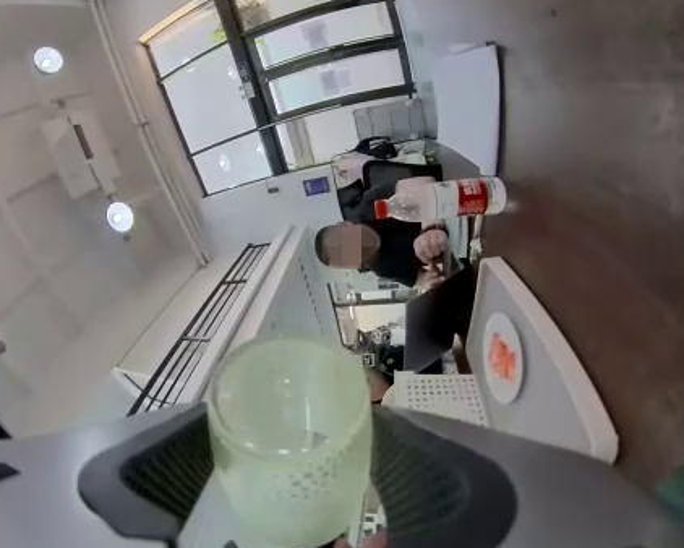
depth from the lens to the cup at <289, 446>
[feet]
0.3 feet
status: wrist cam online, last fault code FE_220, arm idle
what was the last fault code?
FE_220
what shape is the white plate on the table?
The plate is round, though it looks oval from this angle.
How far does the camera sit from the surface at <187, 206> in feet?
13.7 feet
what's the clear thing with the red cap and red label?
It's a plastic bottle.
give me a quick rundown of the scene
The view is turned sideways and shows an indoor room with a big dark-framed window, ceiling lights and a person at a laptop. A pale green translucent cup is up close between the dark gripper fingers. There's also a bottle, a white plate with orange-red pieces on it and a white perforated basket nearby.
